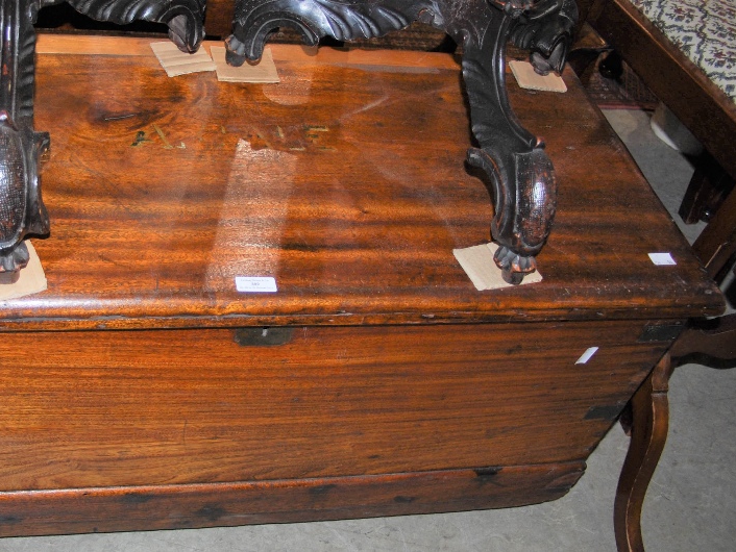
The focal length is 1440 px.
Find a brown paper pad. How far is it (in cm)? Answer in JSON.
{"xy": [487, 268], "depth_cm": 153.0}
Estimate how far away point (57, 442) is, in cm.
158.1
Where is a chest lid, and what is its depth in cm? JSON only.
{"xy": [186, 201], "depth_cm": 155.3}
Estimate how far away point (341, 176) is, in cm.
161.7
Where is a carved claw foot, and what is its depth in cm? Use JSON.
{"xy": [519, 207], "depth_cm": 149.3}
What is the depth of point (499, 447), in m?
1.720
